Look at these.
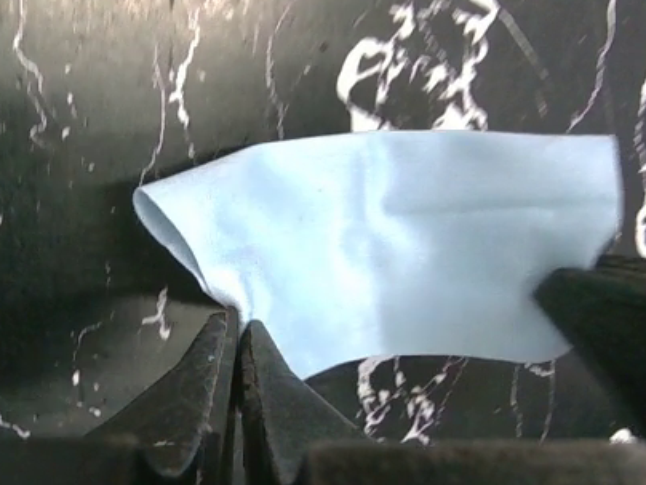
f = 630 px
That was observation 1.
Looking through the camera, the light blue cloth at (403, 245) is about 0.179 metres away.
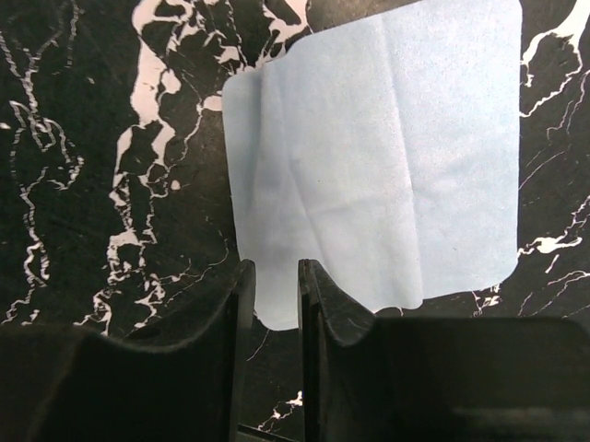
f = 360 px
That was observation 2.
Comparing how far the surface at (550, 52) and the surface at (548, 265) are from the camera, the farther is the surface at (548, 265).
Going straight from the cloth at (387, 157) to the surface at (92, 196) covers 0.132 metres.
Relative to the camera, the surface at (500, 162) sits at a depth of 0.155 metres.
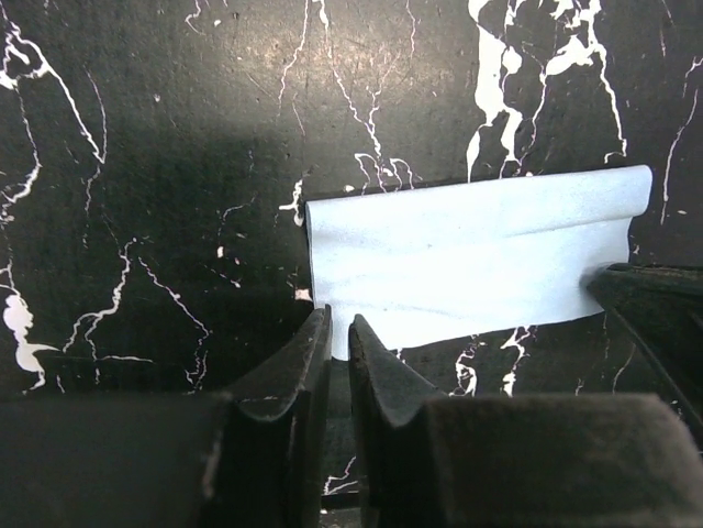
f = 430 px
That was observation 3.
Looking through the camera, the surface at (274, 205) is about 0.150 metres away.
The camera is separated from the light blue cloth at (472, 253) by 0.170 metres.
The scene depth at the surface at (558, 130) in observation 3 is 0.164 metres.
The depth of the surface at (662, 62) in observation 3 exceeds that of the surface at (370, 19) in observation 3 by 0.025 metres.
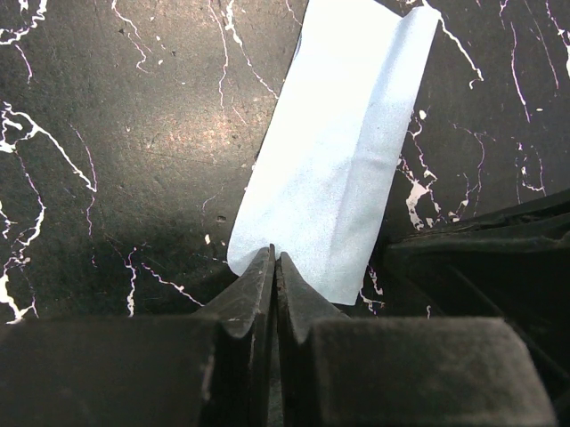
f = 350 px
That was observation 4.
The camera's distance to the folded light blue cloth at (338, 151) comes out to 0.159 metres.
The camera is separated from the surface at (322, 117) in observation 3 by 0.145 metres.
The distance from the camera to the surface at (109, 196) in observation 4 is 0.133 metres.
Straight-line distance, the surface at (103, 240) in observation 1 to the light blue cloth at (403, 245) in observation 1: 0.085 metres.
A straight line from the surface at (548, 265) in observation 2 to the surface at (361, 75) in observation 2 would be 0.135 metres long.
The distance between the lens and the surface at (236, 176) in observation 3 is 0.145 metres.
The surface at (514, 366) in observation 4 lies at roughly 0.031 metres from the camera.
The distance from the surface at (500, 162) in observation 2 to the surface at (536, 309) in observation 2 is 0.093 metres.
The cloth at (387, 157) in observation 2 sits 0.154 metres from the camera.
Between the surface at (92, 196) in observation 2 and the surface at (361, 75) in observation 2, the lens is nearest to the surface at (361, 75) in observation 2.
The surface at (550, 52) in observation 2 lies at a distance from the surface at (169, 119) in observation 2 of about 0.150 metres.
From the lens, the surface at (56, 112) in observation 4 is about 0.126 metres away.
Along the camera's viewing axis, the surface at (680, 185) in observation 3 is 0.183 metres out.
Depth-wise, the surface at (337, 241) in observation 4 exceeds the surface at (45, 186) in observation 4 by 0.034 metres.
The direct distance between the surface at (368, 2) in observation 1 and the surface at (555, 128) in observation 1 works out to 0.089 metres.
